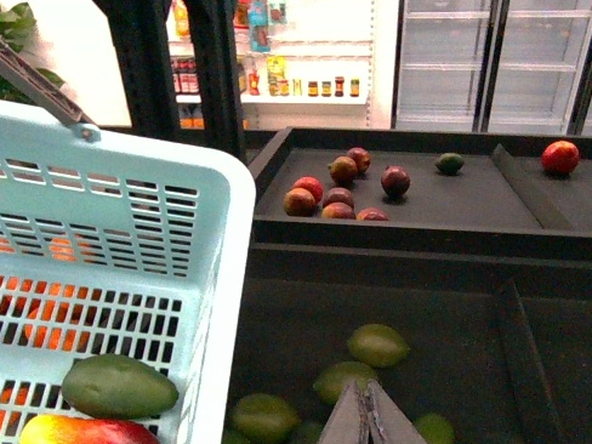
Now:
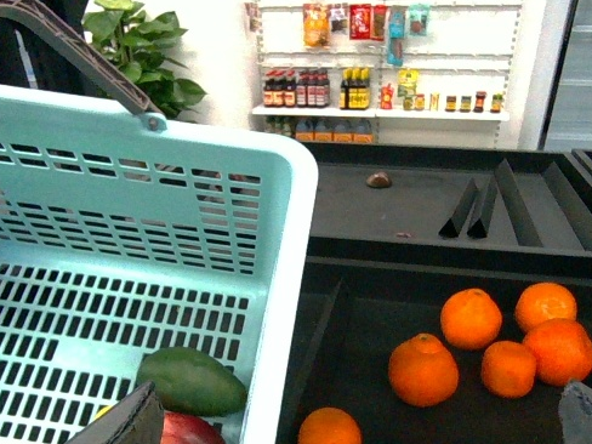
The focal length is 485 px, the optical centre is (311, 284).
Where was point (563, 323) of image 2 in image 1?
hidden
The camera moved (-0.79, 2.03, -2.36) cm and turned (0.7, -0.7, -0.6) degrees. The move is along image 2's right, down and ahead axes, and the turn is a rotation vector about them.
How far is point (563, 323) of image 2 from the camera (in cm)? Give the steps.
Same point in image 1: hidden, so can't triangulate
Depth by eye ≈ 69.9 cm
